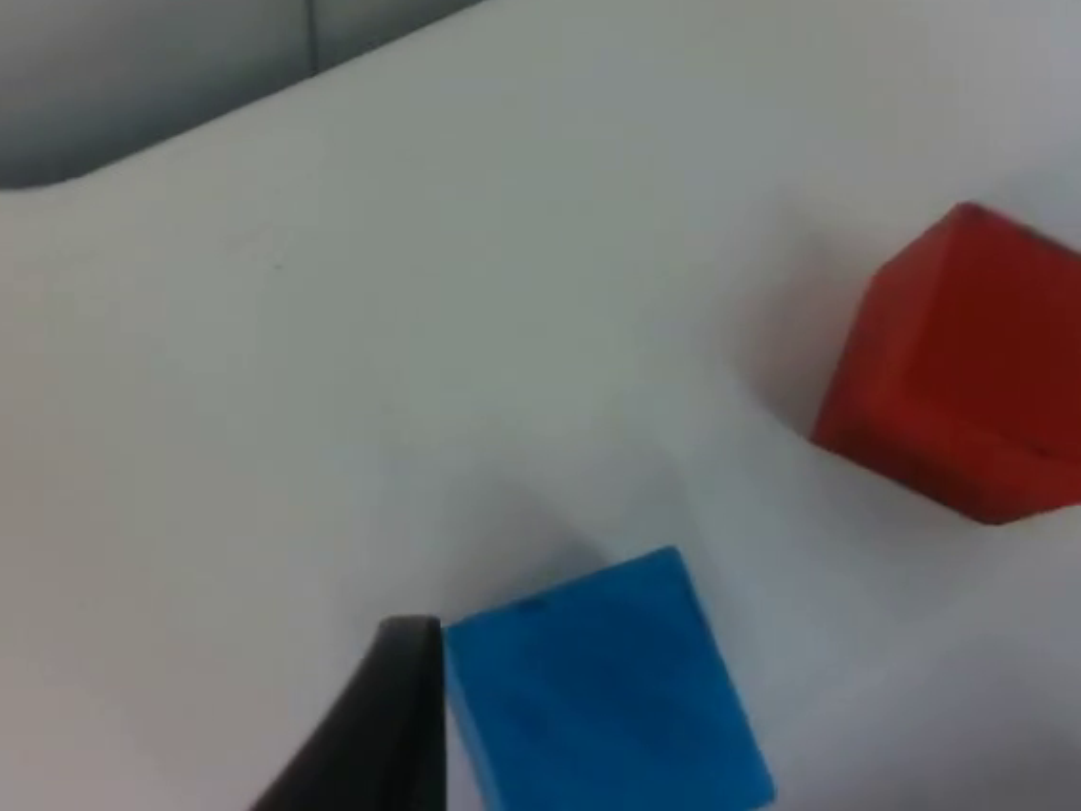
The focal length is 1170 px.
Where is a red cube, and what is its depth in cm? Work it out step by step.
Location: (958, 363)
Opposite edges: (933, 499), (1037, 233)
Size in pixels = √((1037 - 933)² + (499 - 233)²) = 286 px
Real size ≈ 6.6 cm
Depth = focal length · real size / size in pixels = 1170 · 6.6 / 286 = 27.0 cm
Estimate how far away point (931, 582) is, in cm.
28.0
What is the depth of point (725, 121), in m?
0.32
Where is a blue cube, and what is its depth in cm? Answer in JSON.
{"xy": [603, 693], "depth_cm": 21.7}
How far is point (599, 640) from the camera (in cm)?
22.1
